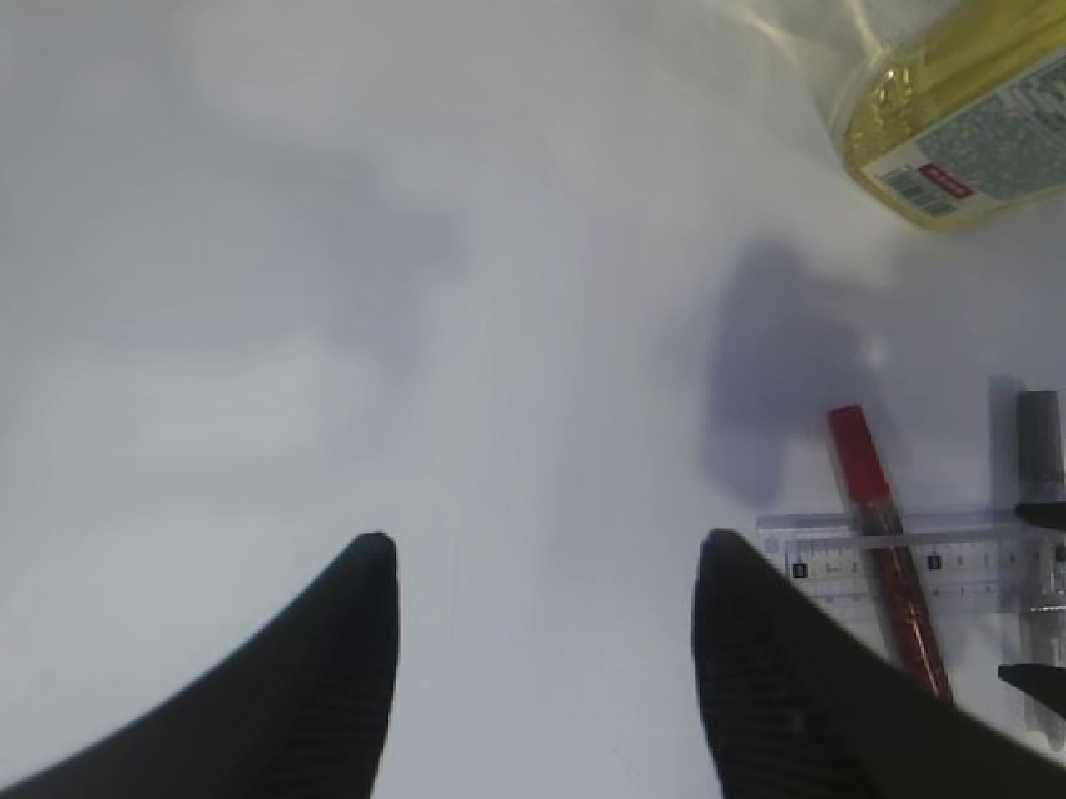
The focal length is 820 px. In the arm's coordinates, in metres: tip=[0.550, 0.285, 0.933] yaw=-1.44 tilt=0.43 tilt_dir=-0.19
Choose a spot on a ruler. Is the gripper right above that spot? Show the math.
Ruler: at (978, 558)
Where the gripper would land: (473, 480)
Error right in the image ≈ 0.185 m
Error up in the image ≈ -0.027 m
Image right, in the arm's axes = (cos(yaw), sin(yaw)) = (cos(-1.44), sin(-1.44)) = (0.130, -0.991)
Image up, in the arm's axes = (-sin(yaw), cos(yaw)) = (0.991, 0.130)
Move = error right × image right + error up × image up = 0.185 × (0.130, -0.991) + (-0.027) × (0.991, 0.130) = (-0.003, -0.187) m
Target = tip + move = (0.550, 0.285) + (-0.003, -0.187) = (0.547, 0.098) m
Length of the move = √((-0.003)² + (-0.187)²) = 0.187 m
Lined up (within 0.02 m)? 0.187 ≥ 0.02, so no
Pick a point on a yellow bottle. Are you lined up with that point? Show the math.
Yellow bottle: at (956, 129)
Where the gripper would land: (473, 480)
Error right in the image ≈ 0.140 m
Error up in the image ≈ 0.111 m
Image right, in the arm's axes = (cos(yaw), sin(yaw)) = (cos(-1.44), sin(-1.44)) = (0.130, -0.991)
Image up, in the arm's axes = (-sin(yaw), cos(yaw)) = (0.991, 0.130)
Move = error right × image right + error up × image up = 0.140 × (0.130, -0.991) + 0.111 × (0.991, 0.130) = (0.128, -0.124) m
Target = tip + move = (0.550, 0.285) + (0.128, -0.124) = (0.678, 0.161) m
Length of the move = √(0.128² + (-0.124)²) = 0.178 m
Lined up (within 0.02 m)? 0.178 ≥ 0.02, so no
